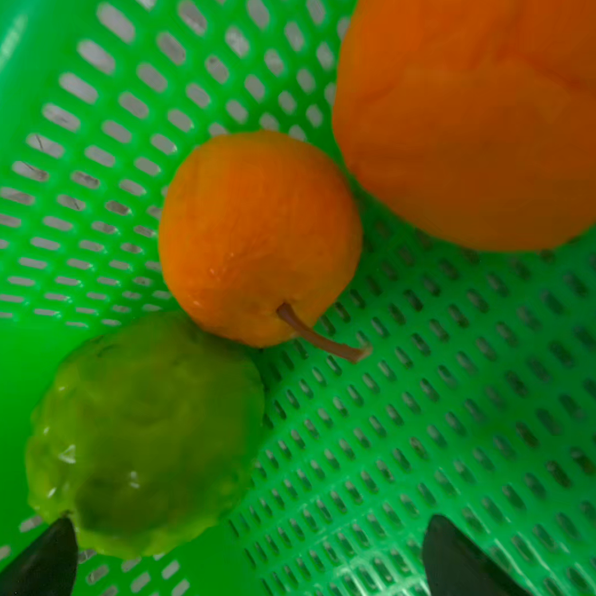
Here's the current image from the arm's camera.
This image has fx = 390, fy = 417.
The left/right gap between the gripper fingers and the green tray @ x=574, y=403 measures 87 millimetres to the right.
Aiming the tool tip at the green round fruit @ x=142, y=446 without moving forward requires 26 millimetres to the left and 18 millimetres up.
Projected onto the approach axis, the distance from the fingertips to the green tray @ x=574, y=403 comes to 19 millimetres.
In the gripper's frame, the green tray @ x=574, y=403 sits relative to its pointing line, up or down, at 23 millimetres up.
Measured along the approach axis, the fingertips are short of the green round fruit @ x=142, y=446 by 10 millimetres.
